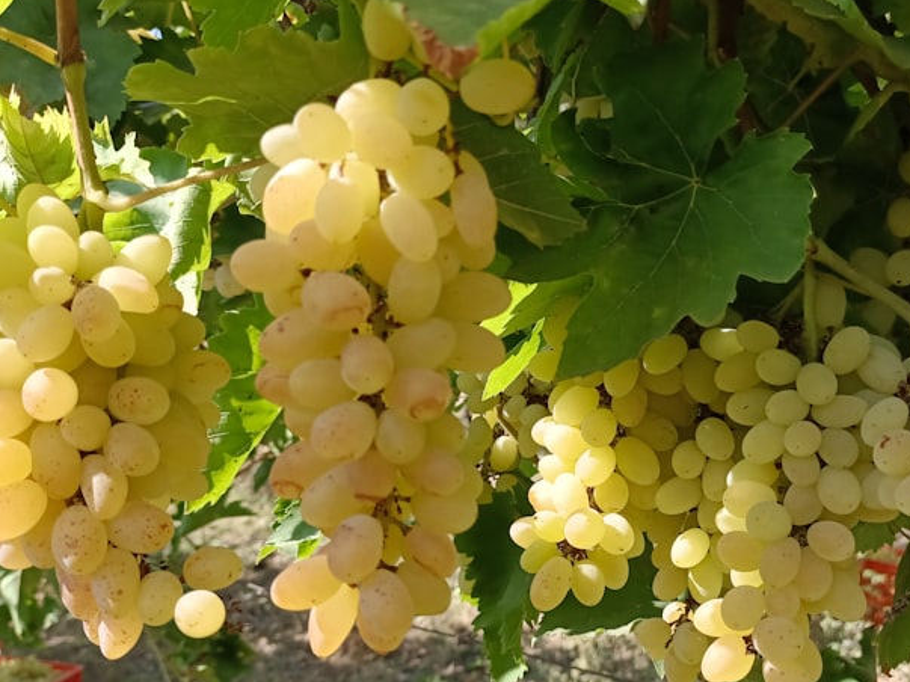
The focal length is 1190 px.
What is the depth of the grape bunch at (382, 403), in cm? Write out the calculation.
Edges: (320, 105), (393, 650)
Physical span ≈ 21.4 cm
Apparent span = √((393 - 320)² + (650 - 105)²) = 550 px
Distance = focal length · physical span / apparent span = 1190 · 21.4 / 550 = 46.3 cm
